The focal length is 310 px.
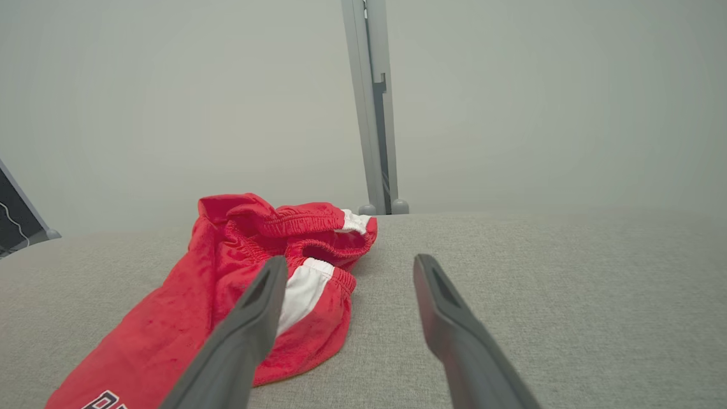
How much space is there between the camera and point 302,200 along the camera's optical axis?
75.6 cm

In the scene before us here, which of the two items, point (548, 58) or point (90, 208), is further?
point (90, 208)

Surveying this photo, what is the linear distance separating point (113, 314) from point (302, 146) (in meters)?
0.487

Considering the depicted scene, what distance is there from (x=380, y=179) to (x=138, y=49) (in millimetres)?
566

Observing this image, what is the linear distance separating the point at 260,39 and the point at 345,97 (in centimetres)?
19.0

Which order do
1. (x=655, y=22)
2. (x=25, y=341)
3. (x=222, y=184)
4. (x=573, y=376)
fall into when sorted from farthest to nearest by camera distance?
(x=222, y=184), (x=655, y=22), (x=25, y=341), (x=573, y=376)

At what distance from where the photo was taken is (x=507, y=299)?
0.825 ft

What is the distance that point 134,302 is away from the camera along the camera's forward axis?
296mm

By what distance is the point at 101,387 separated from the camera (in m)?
0.150

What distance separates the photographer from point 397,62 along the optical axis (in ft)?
2.016

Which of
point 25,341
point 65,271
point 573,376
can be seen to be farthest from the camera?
point 65,271

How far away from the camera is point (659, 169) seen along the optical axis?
0.630m

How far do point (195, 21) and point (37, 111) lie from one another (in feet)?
1.613

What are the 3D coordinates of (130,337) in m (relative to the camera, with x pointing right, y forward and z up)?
(-0.139, 0.171, -0.079)

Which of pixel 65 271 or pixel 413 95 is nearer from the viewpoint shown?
pixel 65 271

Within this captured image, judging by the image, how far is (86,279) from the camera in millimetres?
354

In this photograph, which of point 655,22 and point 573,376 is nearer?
point 573,376

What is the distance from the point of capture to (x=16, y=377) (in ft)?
0.737

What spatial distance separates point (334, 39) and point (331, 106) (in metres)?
0.115

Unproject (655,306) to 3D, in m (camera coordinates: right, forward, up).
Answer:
(0.219, 0.232, -0.076)

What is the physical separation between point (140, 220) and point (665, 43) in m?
1.192

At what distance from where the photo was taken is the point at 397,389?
190 mm

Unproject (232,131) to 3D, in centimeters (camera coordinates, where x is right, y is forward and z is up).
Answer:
(-28.9, 69.6, 16.1)
